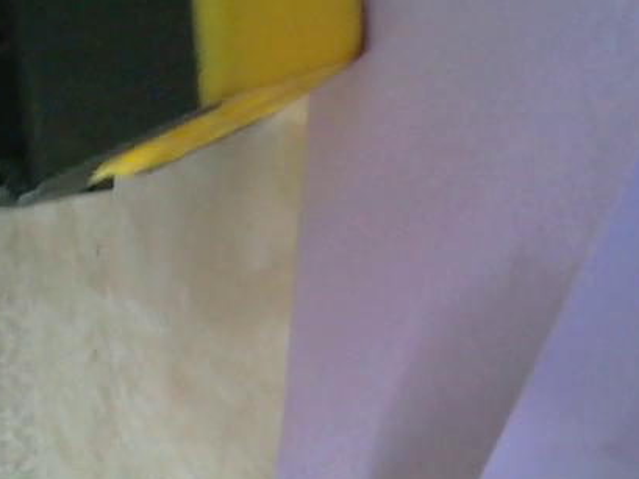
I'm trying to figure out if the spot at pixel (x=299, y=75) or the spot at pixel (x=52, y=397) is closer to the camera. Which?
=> the spot at pixel (x=299, y=75)
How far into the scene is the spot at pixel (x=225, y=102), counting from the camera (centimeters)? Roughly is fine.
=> approximately 11 cm
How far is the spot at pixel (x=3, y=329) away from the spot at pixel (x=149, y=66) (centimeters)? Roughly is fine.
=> approximately 30 cm
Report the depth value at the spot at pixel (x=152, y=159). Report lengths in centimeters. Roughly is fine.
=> approximately 13 cm
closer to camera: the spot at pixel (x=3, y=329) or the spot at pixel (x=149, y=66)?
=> the spot at pixel (x=149, y=66)
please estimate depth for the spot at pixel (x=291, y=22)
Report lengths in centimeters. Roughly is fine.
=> approximately 12 cm
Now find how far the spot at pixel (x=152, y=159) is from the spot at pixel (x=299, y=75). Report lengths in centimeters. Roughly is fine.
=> approximately 4 cm
